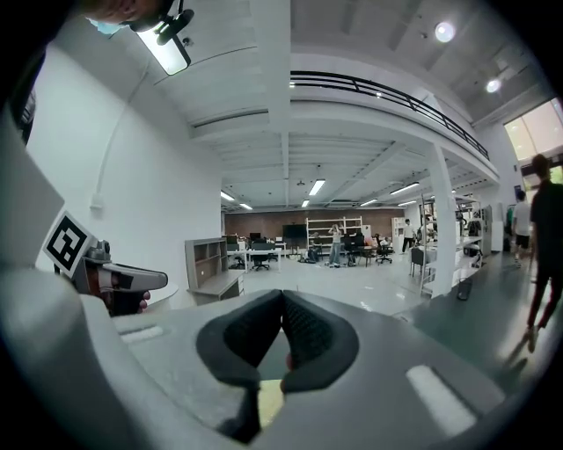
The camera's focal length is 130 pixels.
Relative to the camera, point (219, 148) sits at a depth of 200 cm.
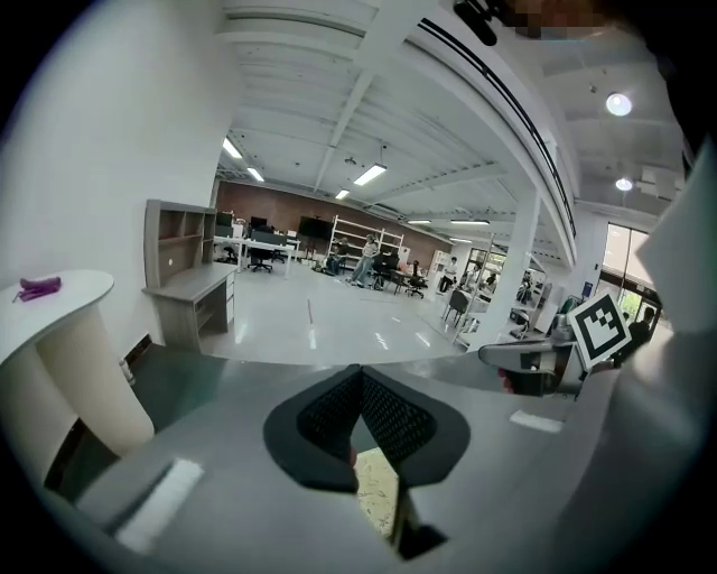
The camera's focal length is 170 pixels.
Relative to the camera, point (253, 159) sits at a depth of 328 cm.
